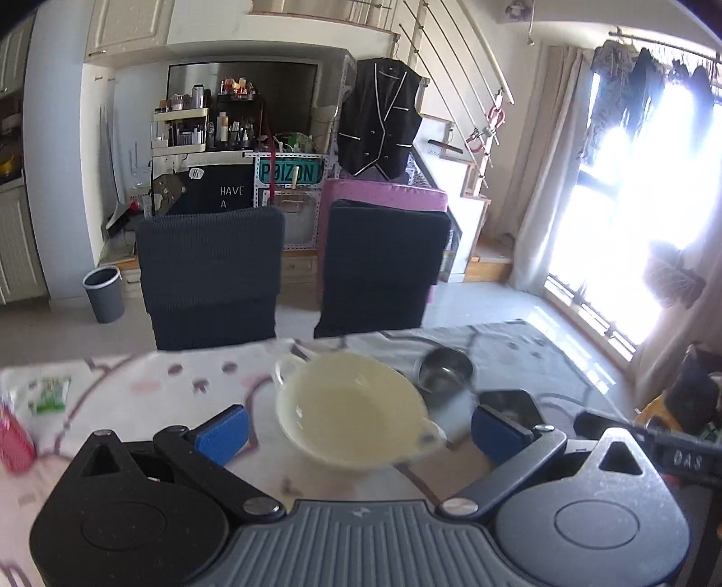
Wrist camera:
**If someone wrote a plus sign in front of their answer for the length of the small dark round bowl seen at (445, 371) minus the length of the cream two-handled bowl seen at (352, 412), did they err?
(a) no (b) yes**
(b)

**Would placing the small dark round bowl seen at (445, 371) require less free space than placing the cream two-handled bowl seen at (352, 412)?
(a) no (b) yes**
(b)

